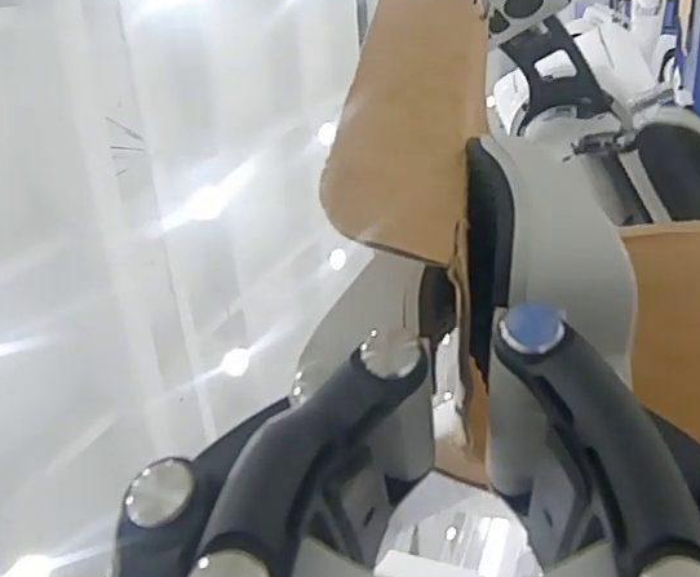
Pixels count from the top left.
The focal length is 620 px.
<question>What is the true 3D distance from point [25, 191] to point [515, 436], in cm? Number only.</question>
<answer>420.0</answer>
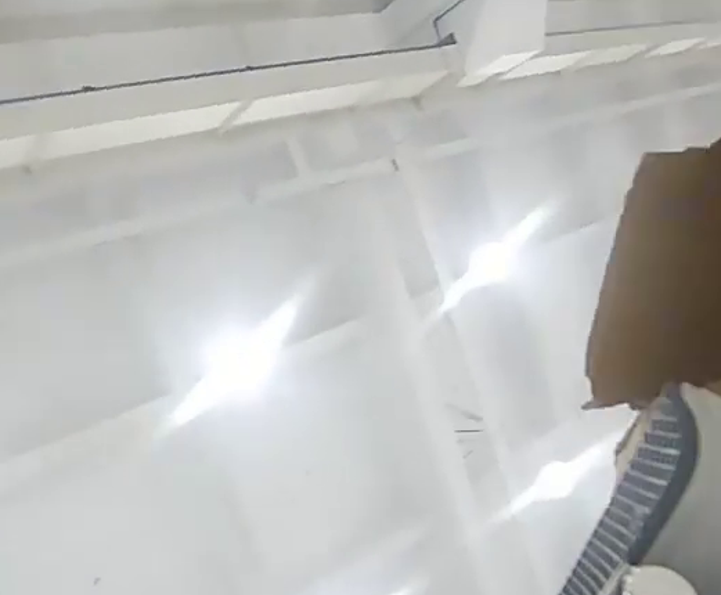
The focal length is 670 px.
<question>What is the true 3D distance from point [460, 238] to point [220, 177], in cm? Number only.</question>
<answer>172.3</answer>
